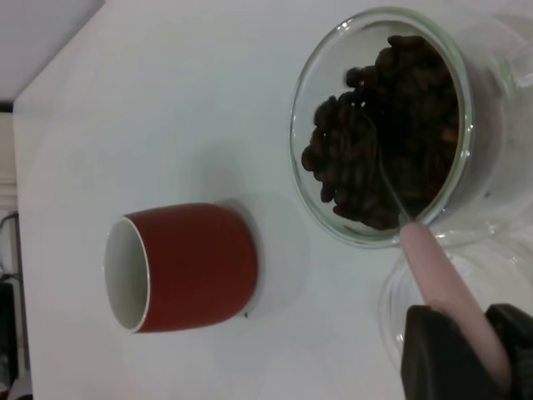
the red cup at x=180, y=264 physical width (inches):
4.4
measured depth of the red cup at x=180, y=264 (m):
0.329
